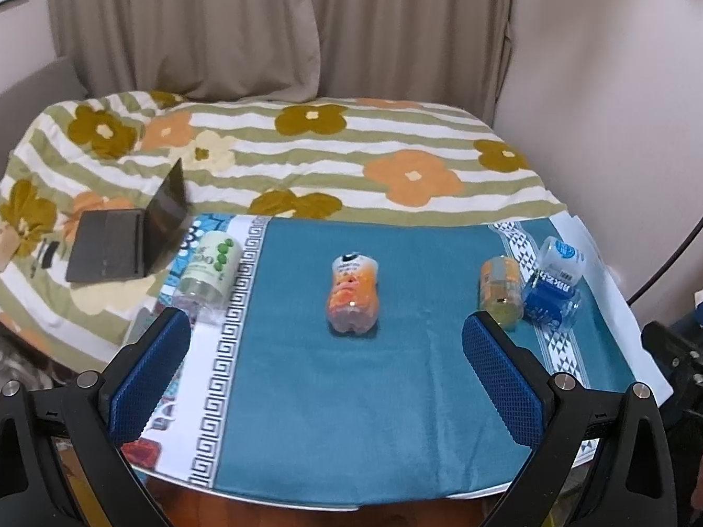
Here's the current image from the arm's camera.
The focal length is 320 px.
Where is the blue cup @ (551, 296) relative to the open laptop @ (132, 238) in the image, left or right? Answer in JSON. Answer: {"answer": "right"}
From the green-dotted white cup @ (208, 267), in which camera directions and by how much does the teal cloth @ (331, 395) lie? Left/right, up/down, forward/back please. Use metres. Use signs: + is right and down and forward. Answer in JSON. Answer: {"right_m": 0.147, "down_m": 0.133, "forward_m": -0.054}
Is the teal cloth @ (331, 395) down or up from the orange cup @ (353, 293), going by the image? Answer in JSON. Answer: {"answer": "down"}
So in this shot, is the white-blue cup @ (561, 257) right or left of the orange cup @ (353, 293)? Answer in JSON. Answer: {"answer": "right"}
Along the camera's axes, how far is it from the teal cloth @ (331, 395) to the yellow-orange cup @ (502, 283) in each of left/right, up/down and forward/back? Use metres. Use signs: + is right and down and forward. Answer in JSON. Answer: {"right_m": 0.214, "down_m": -0.111, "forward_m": 0.044}
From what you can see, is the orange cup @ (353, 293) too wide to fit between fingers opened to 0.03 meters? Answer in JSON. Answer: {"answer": true}
